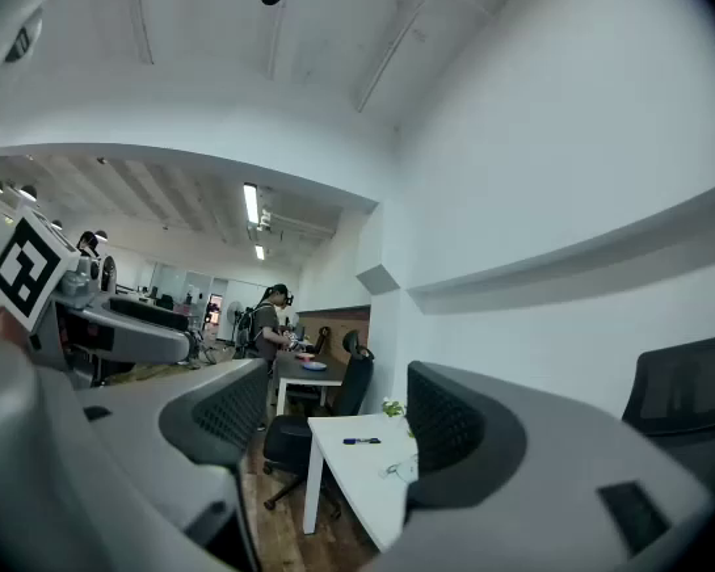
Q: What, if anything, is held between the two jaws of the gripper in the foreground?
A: Nothing
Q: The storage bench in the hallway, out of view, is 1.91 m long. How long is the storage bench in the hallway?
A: 1.91 m
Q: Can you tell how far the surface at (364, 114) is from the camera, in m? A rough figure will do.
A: 1.5
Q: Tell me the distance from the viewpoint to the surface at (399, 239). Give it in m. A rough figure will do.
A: 1.3
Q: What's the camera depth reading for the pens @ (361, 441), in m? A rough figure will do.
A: 0.7
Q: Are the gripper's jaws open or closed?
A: The gripper's jaws are open.
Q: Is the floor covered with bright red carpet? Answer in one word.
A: No
